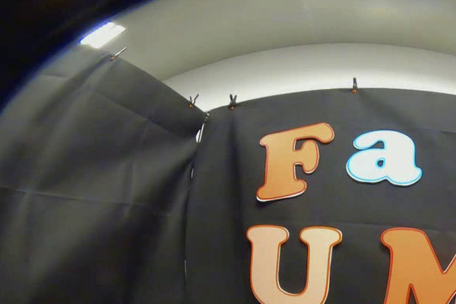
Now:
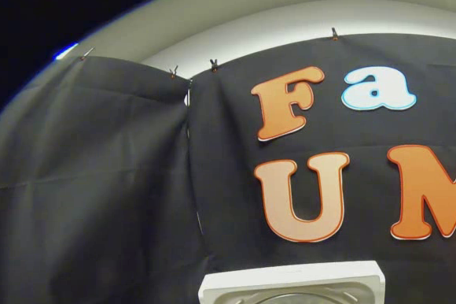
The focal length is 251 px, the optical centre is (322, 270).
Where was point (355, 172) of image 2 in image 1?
[346, 251]
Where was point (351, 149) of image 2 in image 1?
[346, 225]
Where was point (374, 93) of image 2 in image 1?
[380, 163]
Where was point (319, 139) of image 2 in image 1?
[316, 209]
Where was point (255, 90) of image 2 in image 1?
[263, 140]
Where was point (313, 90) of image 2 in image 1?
[320, 152]
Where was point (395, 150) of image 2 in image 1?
[390, 232]
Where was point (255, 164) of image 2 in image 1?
[249, 225]
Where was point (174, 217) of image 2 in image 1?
[161, 262]
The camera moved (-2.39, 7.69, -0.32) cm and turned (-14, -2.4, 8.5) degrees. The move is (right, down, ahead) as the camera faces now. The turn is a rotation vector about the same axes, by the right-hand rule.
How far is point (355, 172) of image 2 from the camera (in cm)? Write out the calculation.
In image 1: (346, 251)
Lens distortion: too large to triangulate
Depth by eye ≈ 68.8 cm
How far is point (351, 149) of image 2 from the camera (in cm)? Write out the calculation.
In image 1: (346, 225)
Lens distortion: too large to triangulate
Depth by eye ≈ 67.0 cm
